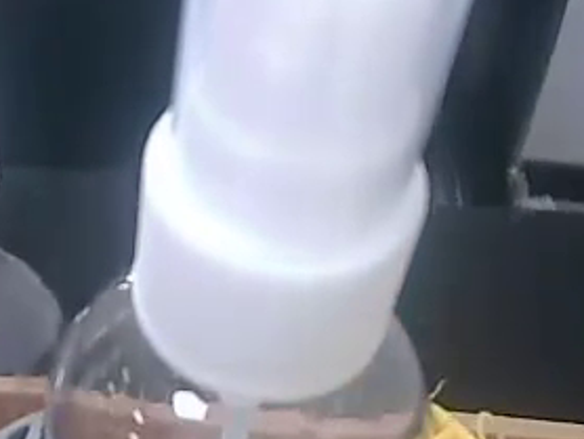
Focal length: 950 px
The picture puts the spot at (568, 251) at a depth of 345 mm.
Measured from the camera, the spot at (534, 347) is 299 mm away.
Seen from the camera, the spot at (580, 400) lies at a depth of 281 mm.
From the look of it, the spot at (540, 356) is 295 mm from the camera.
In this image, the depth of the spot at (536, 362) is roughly 293 mm.
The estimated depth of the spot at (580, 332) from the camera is 308 mm.
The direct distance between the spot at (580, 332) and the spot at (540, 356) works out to 20 mm.
